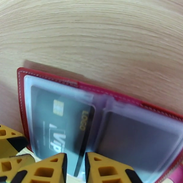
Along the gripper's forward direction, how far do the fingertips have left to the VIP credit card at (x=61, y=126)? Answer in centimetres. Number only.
1.6

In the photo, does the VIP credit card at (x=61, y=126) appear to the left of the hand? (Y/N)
Y.

